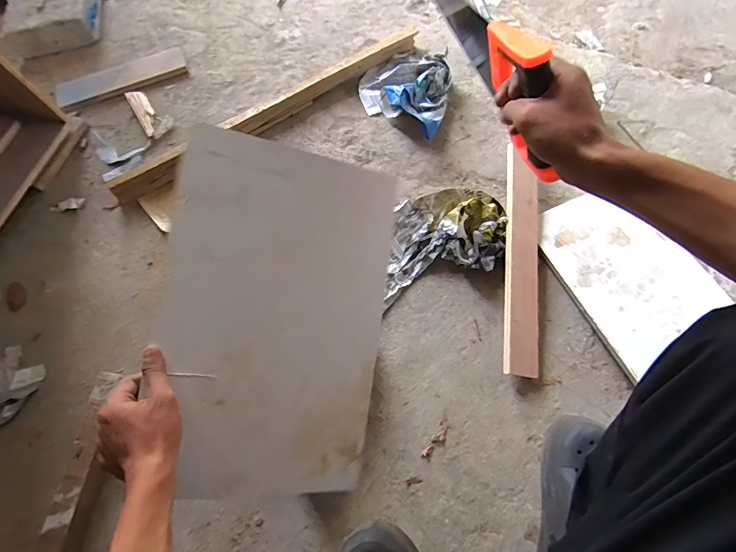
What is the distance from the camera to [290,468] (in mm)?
475

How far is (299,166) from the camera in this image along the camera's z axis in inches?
19.02

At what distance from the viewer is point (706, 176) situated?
281 mm

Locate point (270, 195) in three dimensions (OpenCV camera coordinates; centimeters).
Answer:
(-11.9, -9.9, 47.0)

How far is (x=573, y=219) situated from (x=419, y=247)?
0.977 ft

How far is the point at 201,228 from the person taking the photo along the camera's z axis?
431 mm

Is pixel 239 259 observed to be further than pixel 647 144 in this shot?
No

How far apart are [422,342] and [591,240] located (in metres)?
0.375

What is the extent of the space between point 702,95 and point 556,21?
404 millimetres

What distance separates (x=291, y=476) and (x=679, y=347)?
435 millimetres

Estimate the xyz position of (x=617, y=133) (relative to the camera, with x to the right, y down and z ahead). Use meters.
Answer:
(0.555, -0.316, 0.850)

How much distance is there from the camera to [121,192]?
820 mm

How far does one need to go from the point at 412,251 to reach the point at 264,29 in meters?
0.742

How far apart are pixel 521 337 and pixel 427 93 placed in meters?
0.566

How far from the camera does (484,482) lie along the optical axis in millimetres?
617

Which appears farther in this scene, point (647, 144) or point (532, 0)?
point (532, 0)

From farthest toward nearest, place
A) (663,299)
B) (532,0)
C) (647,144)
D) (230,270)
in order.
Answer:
(532,0) > (647,144) > (663,299) > (230,270)

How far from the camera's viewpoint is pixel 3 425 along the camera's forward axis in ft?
2.230

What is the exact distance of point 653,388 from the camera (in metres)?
0.353

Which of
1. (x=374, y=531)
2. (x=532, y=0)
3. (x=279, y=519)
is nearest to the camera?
(x=374, y=531)

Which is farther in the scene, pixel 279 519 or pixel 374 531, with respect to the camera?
pixel 279 519

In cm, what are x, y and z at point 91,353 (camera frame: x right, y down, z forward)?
(-51.7, 14.4, 71.5)

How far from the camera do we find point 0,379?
27.86 inches
